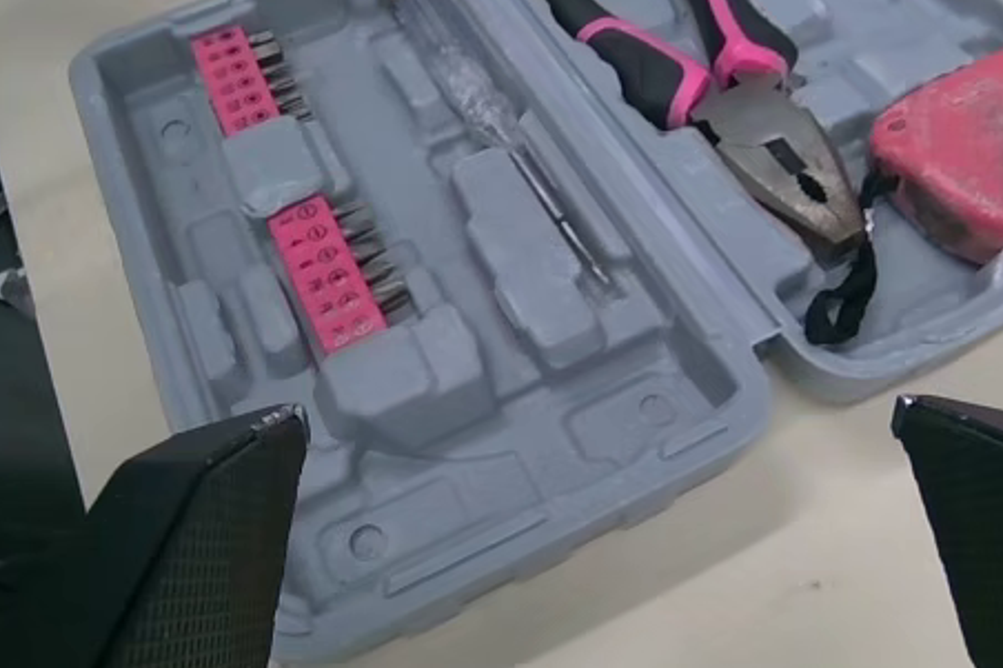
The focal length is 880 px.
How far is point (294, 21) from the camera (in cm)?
27.2
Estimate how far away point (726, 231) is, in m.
0.211
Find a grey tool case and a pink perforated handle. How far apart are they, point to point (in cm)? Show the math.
Grey tool case: at (527, 416), depth ~ 19.7 cm
Pink perforated handle: at (345, 316), depth ~ 20.6 cm
Gap in the image plane ~ 4.8 cm
Depth gap = 20.6 - 19.7 = 0.9 cm
Straight-line distance = sqrt(gap in the image plane**2 + depth gap**2) = sqrt(4.8**2 + 0.9**2) = 4.9 cm
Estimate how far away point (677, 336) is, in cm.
20.1
